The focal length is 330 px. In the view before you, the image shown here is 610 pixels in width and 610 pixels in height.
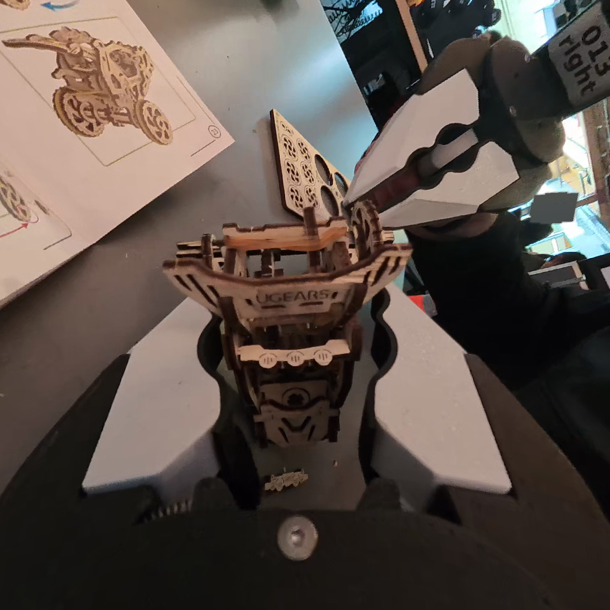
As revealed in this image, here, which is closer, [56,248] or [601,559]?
[601,559]

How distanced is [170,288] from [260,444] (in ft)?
0.270

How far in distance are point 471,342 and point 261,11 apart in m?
0.390

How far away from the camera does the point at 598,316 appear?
300 mm

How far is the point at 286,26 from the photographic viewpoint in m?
0.361

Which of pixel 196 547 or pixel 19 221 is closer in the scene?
pixel 196 547

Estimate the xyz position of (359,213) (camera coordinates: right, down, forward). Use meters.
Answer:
(0.022, -0.037, 0.132)

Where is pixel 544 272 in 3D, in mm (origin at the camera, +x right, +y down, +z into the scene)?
(581, -79, 809)

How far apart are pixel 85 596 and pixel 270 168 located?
9.62 inches

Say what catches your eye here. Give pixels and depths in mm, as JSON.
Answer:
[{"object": "model", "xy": [289, 322], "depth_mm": 99}, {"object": "part sheet", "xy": [306, 162], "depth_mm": 287}, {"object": "wheel", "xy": [363, 223], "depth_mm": 125}]

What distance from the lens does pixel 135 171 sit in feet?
0.412

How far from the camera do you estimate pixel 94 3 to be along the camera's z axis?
0.420 feet

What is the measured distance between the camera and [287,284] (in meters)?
0.083

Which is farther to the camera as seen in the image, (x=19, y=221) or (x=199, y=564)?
(x=19, y=221)

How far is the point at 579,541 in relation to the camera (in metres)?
0.052

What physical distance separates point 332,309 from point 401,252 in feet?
0.085

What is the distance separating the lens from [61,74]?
0.369 feet

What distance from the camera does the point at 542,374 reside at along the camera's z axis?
0.276 metres
